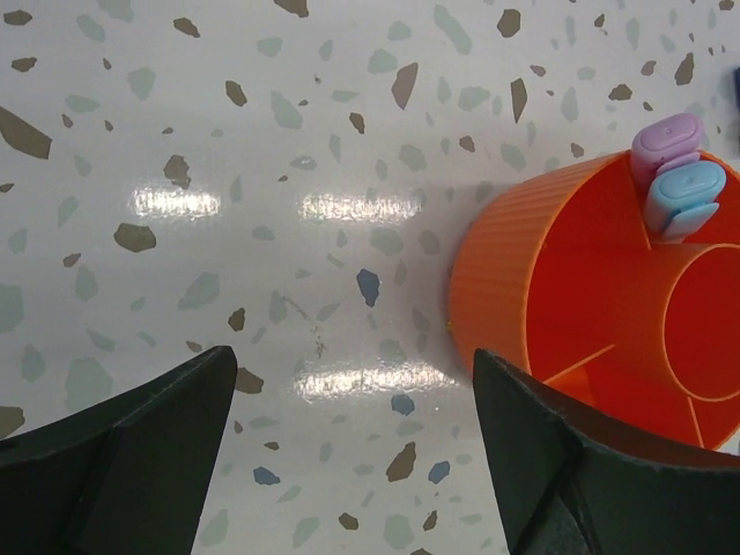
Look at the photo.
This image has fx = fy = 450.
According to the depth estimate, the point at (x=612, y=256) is 207 mm from the camera.
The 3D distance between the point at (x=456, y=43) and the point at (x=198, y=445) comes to 252 mm.
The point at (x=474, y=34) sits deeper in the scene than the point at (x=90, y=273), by 48 mm.
